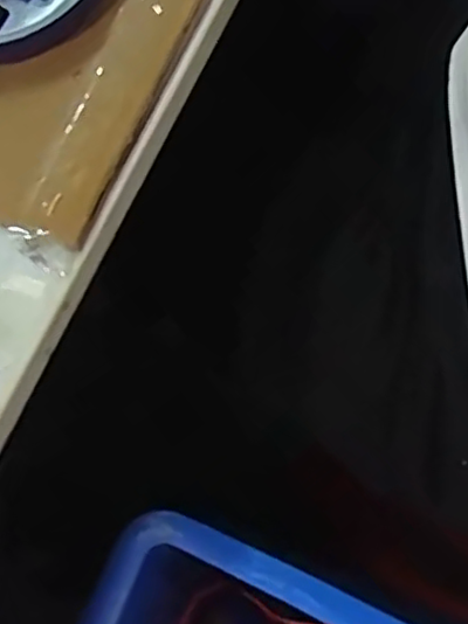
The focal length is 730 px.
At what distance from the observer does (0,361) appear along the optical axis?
0.24 meters

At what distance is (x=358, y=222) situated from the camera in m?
0.39

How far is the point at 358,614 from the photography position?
354mm

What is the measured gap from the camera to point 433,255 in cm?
36.1

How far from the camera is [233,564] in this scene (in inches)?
14.12

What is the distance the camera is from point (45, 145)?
0.26 m

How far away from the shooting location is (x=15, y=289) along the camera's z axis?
9.75 inches

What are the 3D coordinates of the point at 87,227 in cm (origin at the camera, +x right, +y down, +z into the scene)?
(-5.1, -3.0, 25.2)

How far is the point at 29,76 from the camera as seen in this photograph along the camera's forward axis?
266 mm

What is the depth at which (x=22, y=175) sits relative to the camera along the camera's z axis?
10.08 inches
